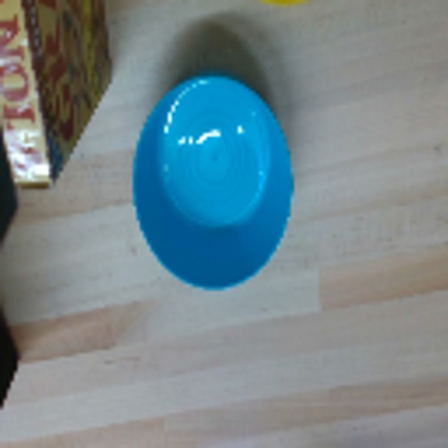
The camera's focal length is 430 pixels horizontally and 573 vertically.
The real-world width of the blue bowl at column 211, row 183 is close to 11.9 cm.
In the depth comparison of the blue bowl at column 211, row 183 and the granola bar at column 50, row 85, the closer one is the granola bar.
